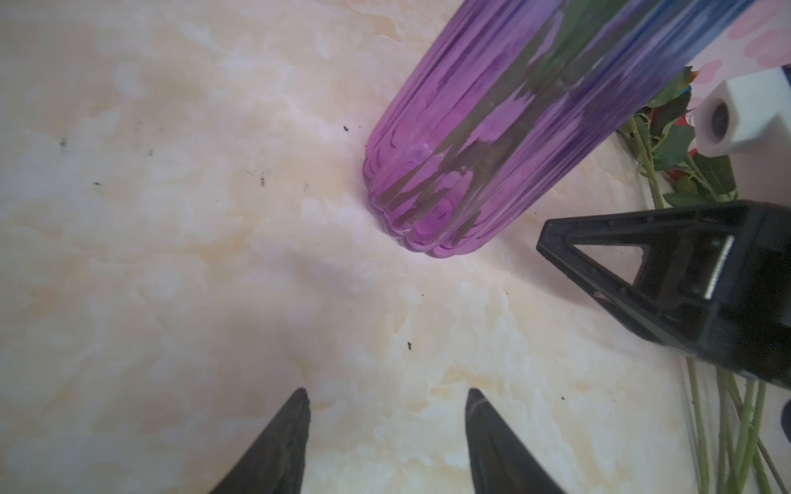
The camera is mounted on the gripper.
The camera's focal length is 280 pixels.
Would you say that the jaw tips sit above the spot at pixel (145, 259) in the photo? No.
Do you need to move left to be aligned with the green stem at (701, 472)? No.
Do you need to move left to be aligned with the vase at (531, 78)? No.
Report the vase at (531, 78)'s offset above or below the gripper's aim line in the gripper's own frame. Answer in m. up 0.095
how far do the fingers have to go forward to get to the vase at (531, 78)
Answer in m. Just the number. 0.067
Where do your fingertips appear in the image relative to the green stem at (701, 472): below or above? Above.
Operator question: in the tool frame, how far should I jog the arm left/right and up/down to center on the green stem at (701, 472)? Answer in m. right 0.264, down 0.171
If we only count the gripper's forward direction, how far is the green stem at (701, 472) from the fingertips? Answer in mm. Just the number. 62
